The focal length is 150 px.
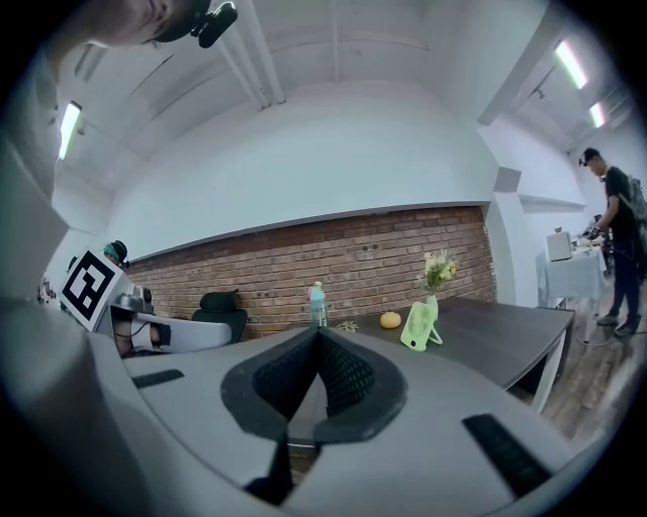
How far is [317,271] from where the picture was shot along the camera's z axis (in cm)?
103.7

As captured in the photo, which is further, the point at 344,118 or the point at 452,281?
the point at 344,118

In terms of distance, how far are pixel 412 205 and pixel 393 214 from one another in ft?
0.506

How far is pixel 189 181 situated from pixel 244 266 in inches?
42.41

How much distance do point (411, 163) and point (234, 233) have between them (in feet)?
4.639

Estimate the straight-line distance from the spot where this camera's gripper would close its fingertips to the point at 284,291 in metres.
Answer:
0.991

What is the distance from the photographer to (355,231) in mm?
1044

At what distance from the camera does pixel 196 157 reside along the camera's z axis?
1.187 m

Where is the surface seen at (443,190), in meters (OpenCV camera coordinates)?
(0.877, -0.461, 0.870)

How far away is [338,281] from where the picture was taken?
101.3 centimetres

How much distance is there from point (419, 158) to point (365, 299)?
112.6 centimetres

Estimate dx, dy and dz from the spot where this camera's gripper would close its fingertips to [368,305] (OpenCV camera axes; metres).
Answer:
(0.328, 0.288, 0.861)

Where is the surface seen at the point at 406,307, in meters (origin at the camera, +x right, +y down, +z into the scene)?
(0.590, 0.362, 0.932)

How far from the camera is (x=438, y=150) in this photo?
91.2cm

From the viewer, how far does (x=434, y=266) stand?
0.584 m

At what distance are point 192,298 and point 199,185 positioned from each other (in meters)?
1.042

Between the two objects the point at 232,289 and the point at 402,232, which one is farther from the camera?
the point at 232,289

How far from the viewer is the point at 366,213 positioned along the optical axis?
3.198 ft

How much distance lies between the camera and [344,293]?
0.997m

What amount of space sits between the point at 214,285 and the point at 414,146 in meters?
1.975

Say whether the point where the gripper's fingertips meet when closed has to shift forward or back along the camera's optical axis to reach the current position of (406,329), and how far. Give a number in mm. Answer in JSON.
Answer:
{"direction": "forward", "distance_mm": 397}

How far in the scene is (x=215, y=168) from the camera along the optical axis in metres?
1.115

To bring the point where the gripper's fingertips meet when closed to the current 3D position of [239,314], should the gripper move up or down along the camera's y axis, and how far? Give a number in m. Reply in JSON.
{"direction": "down", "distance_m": 0.335}

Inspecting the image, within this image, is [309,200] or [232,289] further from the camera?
[232,289]

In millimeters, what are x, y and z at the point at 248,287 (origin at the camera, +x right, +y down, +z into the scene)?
(-547, 247, 1079)
